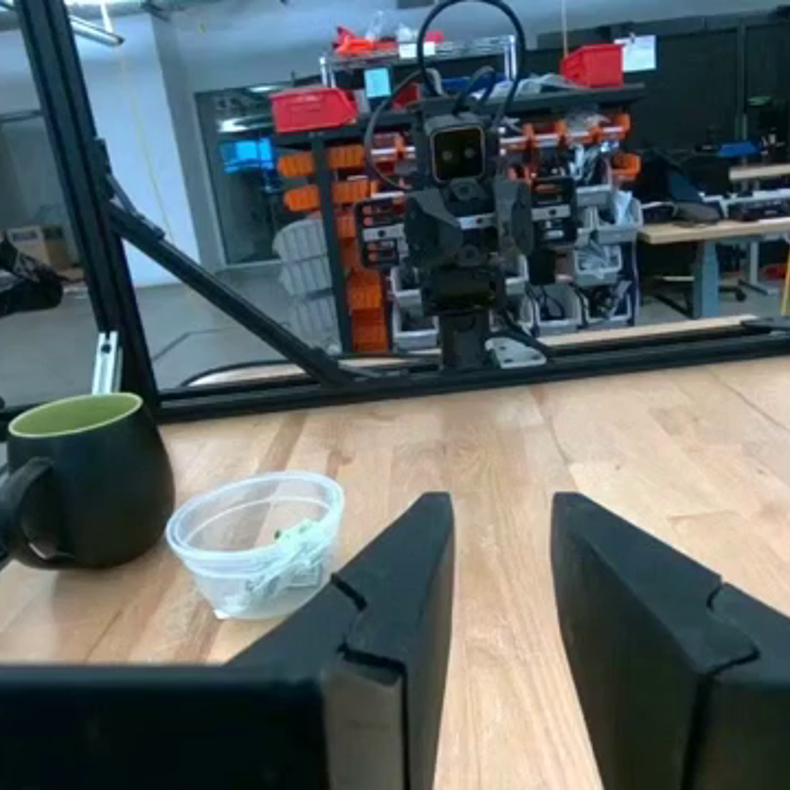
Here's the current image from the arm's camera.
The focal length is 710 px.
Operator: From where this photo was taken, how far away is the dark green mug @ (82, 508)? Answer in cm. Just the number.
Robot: 44.6
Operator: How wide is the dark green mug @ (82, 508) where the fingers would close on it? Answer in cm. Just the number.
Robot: 10.3
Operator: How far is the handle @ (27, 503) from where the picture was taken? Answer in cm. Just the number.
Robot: 42.1
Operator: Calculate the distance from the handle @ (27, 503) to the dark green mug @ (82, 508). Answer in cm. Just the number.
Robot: 3.3
